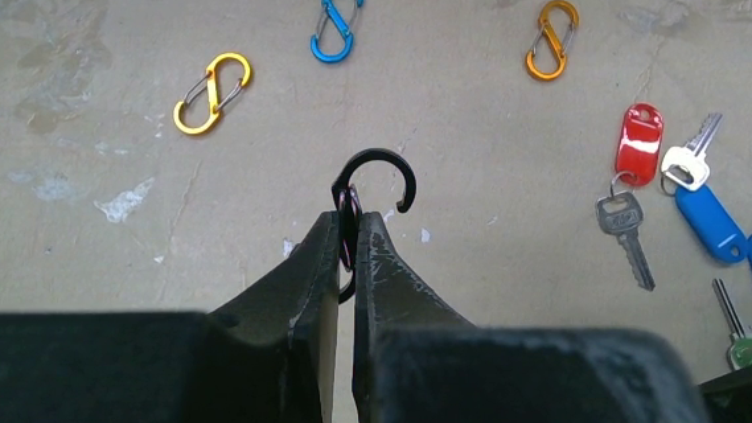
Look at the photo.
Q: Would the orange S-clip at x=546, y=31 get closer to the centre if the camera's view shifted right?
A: yes
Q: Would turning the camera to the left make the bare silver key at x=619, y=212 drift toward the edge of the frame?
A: yes
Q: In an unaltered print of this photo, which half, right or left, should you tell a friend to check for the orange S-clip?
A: right
